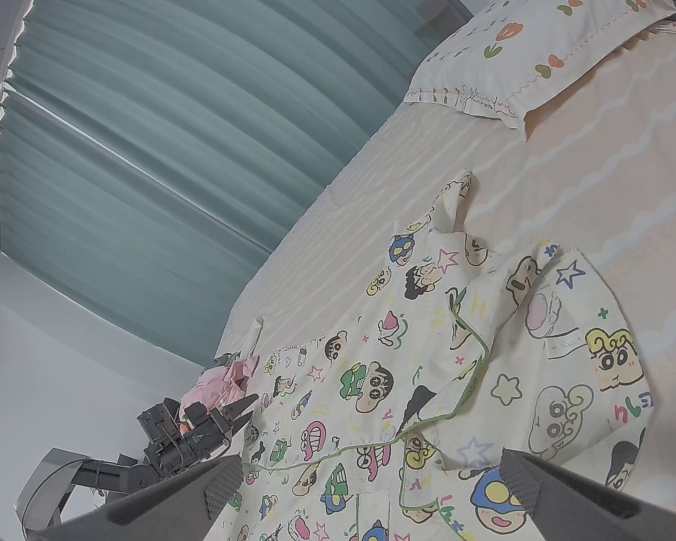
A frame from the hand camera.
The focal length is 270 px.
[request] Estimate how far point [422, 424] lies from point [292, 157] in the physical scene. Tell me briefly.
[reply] It's about 1.53 metres.
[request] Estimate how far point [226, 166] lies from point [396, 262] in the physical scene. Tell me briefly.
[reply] It's about 1.48 metres.
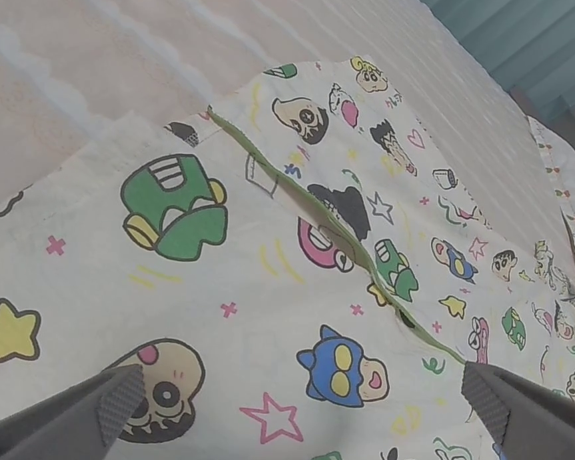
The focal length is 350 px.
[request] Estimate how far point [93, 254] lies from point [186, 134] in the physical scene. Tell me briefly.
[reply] It's about 0.08 metres.
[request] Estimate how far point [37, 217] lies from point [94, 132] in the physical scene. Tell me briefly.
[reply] It's about 0.05 metres.
